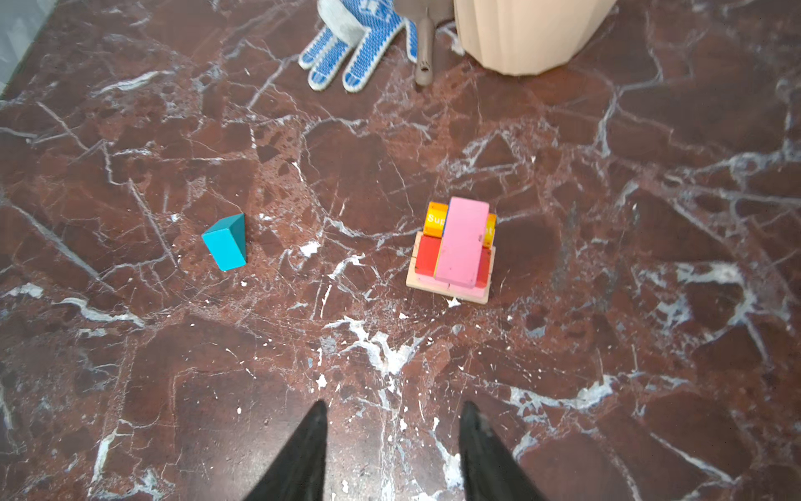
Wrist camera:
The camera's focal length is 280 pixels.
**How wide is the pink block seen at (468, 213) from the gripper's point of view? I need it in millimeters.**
29 mm

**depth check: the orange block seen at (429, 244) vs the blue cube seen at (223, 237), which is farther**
The blue cube

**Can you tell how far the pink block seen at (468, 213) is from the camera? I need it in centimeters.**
21.3 cm

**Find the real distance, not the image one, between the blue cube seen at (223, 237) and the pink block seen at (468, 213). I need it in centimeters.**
24.3 cm

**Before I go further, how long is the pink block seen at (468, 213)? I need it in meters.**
0.062 m

